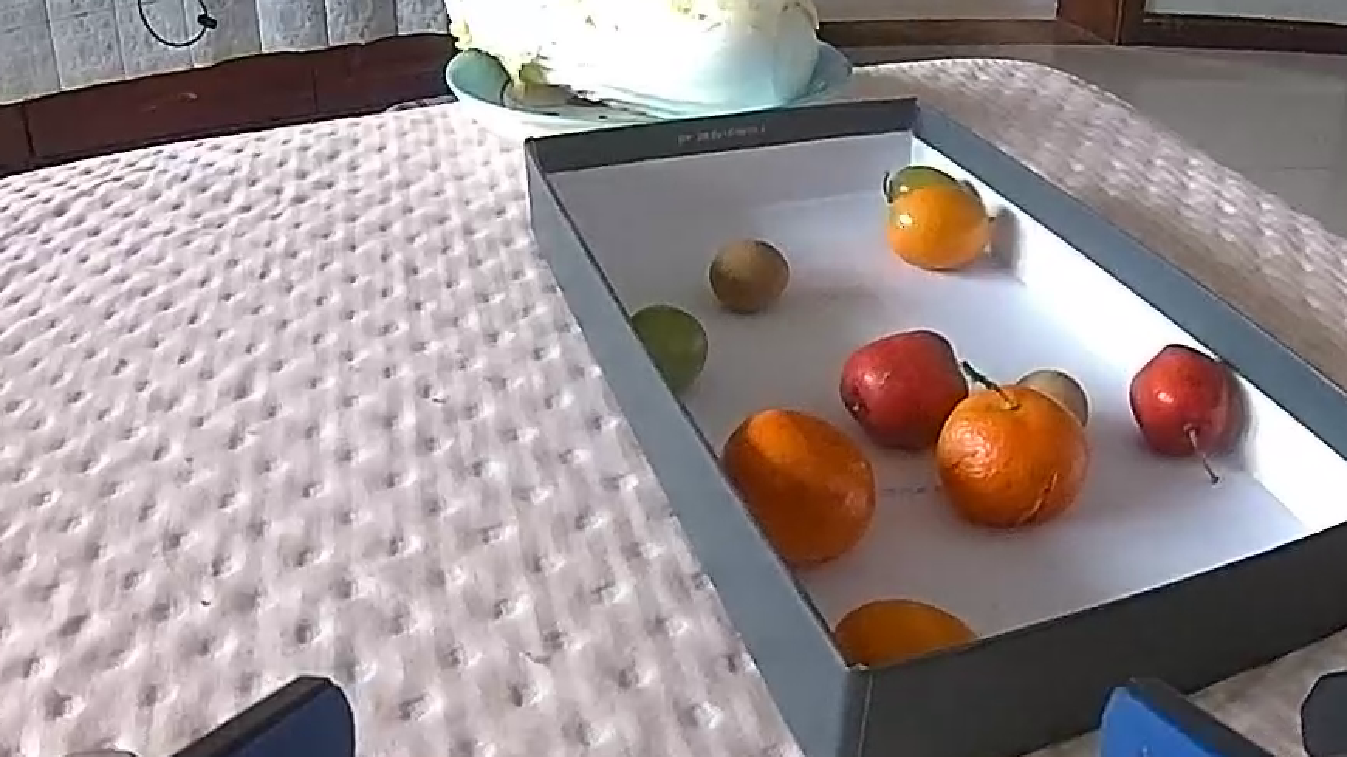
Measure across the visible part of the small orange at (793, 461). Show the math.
True span ≈ 3.9 cm
Edges: (762, 412), (850, 549)
Span in pixels = sqrt((850 - 762)^2 + (549 - 412)^2) = 163 px
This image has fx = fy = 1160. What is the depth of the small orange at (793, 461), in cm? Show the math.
Depth = focal length * true span / span in pixels = 1160 * 3.9 / 163 = 27.8 cm
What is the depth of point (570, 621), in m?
0.274
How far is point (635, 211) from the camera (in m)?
0.451
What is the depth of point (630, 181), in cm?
45.4
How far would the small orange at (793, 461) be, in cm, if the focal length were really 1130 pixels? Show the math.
Depth = focal length * true span / span in pixels = 1130 * 3.9 / 163 = 27.0 cm
